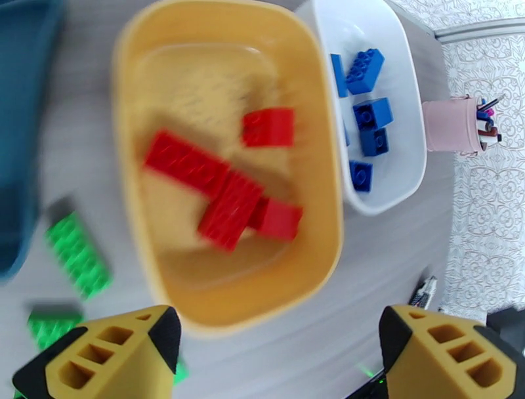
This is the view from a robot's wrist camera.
which of the white container and the yellow tub does the camera see from farther away
Use a full sentence. -> Comparing the white container with the yellow tub, the object at greater depth is the white container.
Does the red lego seen at (174, 157) measure wider than 7.1 cm across? (Y/N) -> N
What is the distance between the camera and the red lego seen at (174, 157)? Give it in centimetres. Use a full sentence. -> Seen from the camera, the red lego seen at (174, 157) lies at a depth of 19.5 cm.
how wide is the small red studded plastic brick seen at (225, 219), more than 4.6 cm? (Y/N) -> N
